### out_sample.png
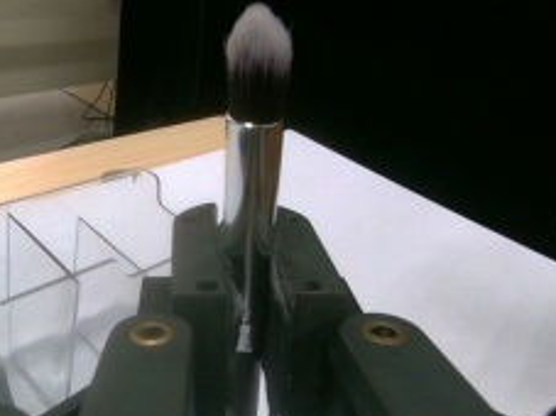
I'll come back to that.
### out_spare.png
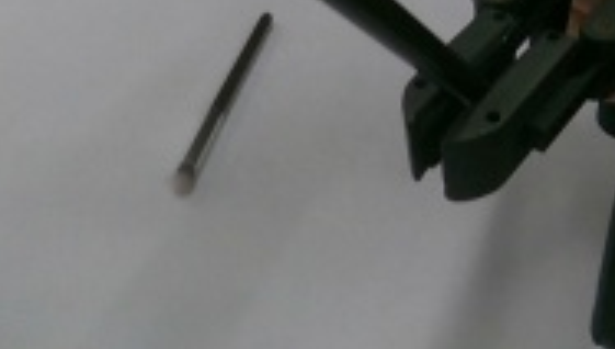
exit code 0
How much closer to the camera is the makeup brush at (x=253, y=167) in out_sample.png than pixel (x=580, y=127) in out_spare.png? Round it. 28 cm
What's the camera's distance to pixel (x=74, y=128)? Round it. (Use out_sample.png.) ~198 cm
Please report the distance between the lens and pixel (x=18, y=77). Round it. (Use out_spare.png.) ~32 cm
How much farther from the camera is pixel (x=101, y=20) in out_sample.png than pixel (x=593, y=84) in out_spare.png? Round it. 154 cm
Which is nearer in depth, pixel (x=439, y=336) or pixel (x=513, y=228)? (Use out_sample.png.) Pixel (x=439, y=336)
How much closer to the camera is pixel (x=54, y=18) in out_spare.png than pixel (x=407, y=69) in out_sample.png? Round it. 76 cm
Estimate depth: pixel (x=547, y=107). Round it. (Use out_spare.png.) ~17 cm
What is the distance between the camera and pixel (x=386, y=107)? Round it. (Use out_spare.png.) ~36 cm
